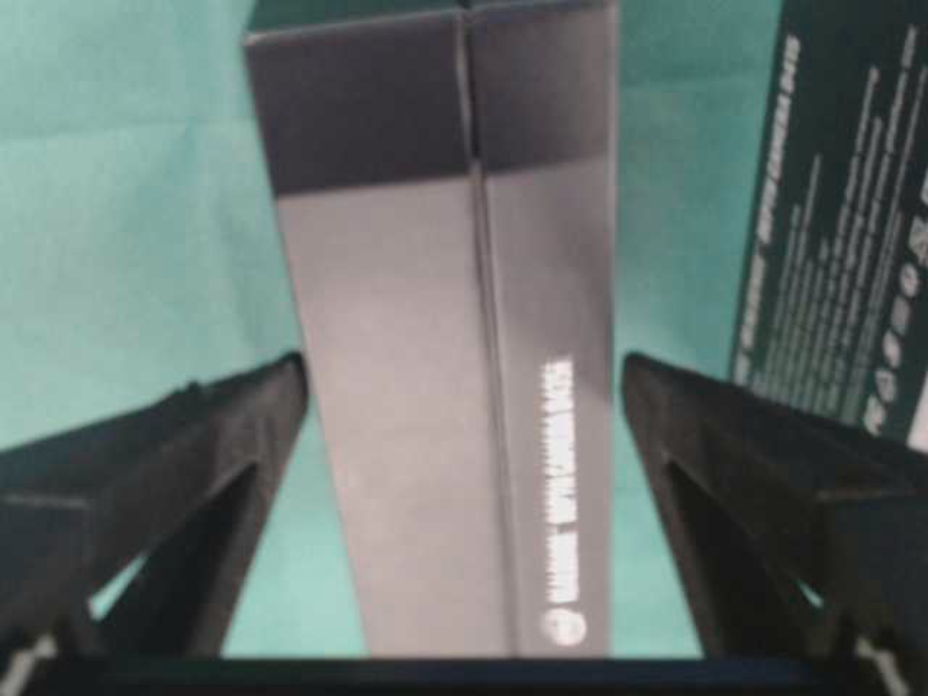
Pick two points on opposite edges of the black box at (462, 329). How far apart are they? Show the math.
True size: about 5.2 cm
Opposite edges: (302, 329), (612, 329)
Size in the image = 612 - 302 = 310 px
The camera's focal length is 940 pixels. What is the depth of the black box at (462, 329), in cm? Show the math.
Distance = focal length * true size / size in the image = 940 * 5.2 / 310 = 15.8 cm
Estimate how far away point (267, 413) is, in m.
0.153
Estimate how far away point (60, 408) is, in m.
0.268
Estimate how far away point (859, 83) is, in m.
0.191
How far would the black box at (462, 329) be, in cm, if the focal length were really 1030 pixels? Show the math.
Distance = focal length * true size / size in the image = 1030 * 5.2 / 310 = 17.3 cm
